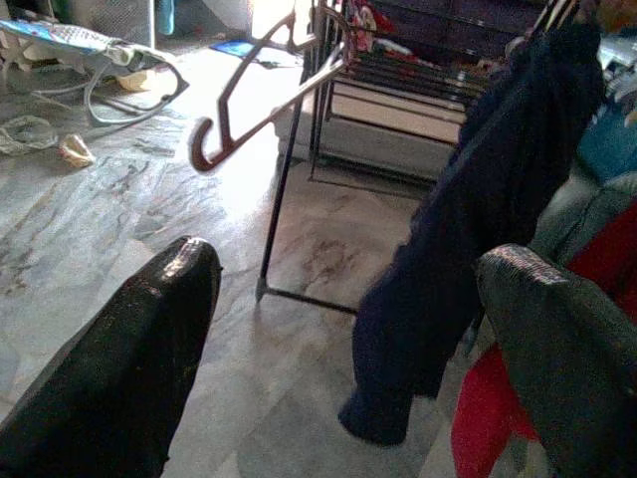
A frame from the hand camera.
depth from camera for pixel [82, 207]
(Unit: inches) 45.3 in
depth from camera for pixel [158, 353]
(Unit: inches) 2.7 in
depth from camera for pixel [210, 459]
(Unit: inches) 27.6 in
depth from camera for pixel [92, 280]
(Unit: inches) 37.6 in
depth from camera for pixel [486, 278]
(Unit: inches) 3.8 in
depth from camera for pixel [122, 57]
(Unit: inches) 57.6 in
